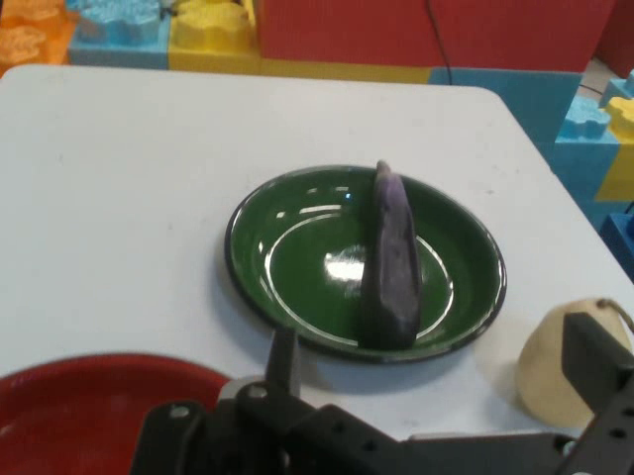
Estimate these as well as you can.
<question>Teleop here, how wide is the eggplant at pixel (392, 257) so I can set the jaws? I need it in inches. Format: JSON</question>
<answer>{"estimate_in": 1.7}</answer>
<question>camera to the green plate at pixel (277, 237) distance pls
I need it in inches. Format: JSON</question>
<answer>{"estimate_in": 20.1}</answer>
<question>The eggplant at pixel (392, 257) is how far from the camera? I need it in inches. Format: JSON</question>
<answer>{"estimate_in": 18.3}</answer>
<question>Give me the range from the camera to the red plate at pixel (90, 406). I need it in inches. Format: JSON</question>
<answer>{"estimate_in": 14.2}</answer>
